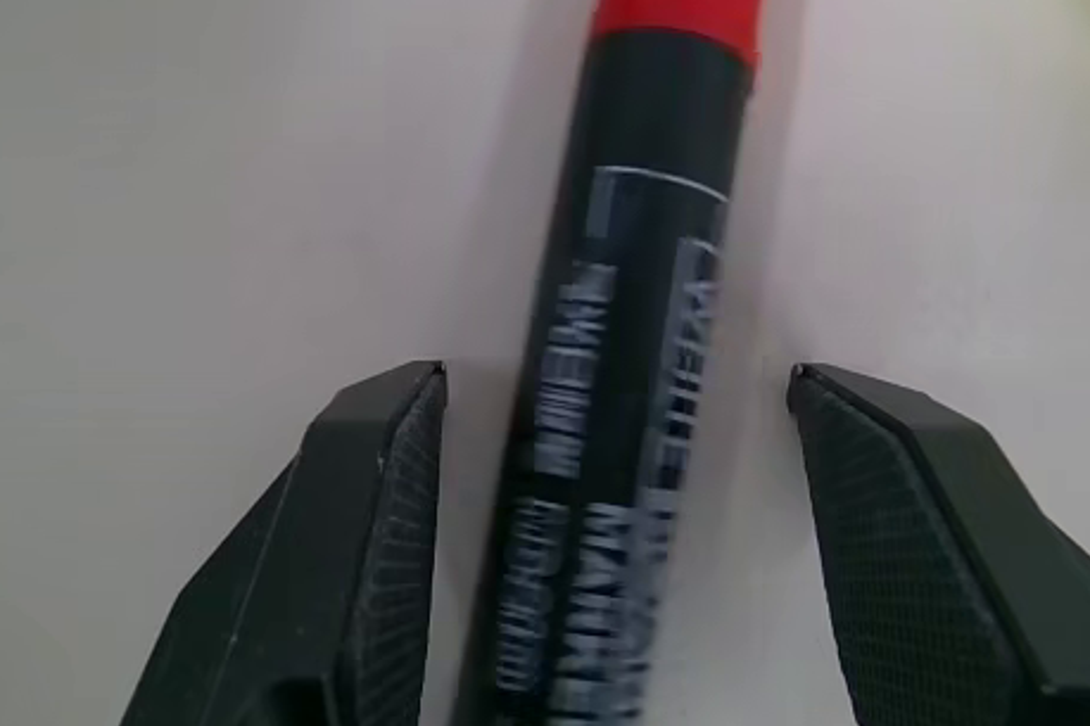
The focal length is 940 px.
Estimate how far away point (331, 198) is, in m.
0.106
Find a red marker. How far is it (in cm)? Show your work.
Position in the image: (606, 411)
Endpoints: (532, 320), (707, 352)
Size in pixels = √((707 - 532)² + (352 - 320)²) = 178 px
Physical size ≈ 1.7 cm
Depth = focal length · physical size / size in pixels = 940 · 1.7 / 178 = 9.0 cm
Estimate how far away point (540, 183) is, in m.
0.106
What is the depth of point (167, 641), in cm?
6.3
